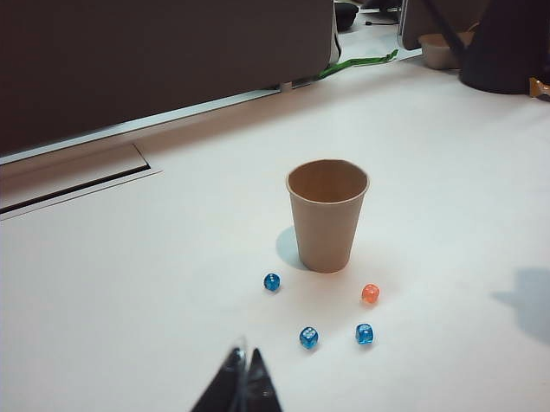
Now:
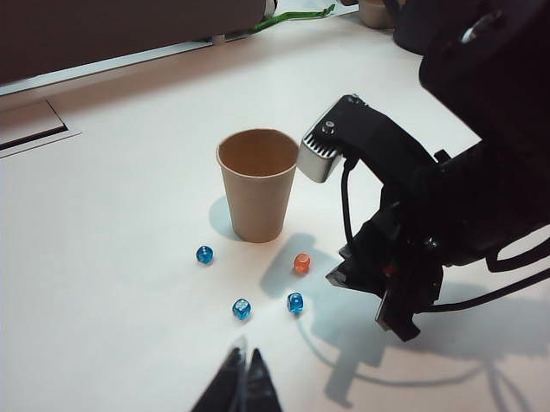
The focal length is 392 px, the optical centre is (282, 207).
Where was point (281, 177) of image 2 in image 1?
[350, 203]
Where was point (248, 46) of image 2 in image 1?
[313, 91]
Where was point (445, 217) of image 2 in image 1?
moved
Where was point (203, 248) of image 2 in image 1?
[270, 276]
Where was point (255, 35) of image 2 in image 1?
[320, 82]
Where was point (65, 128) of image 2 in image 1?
[148, 167]
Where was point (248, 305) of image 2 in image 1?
[315, 333]
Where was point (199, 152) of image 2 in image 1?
[267, 187]
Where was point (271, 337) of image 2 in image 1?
[340, 370]
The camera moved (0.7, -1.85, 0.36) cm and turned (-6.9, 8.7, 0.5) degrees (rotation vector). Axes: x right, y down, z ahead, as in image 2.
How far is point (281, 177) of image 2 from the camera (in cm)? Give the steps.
In image 1: (350, 203)
Lens distortion: small
Corrected for the turn = (350, 203) rotated by (6.9, -8.7, -0.5) degrees = (290, 155)
Shift in y = 155 − 177 = -22 px
Pixels from centre = 155 − 207 = -52 px
Depth = (focal length × move down − pixels from centre × move ahead) / shift = (392 × (-1.85) − (-52) × 0.36) / (-22) = (-725.2 − (-18.72)) / (-22) = -706.48 / (-22) = 32.1 cm
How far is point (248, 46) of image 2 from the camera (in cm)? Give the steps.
In image 1: (313, 91)
Lens distortion: small
Corrected for the turn = (313, 91) rotated by (6.9, -8.7, -0.5) degrees = (252, 37)
Shift in y = 37 − 46 = -9 px, too small to triangulate
Estimated depth ≈ 73.4 cm
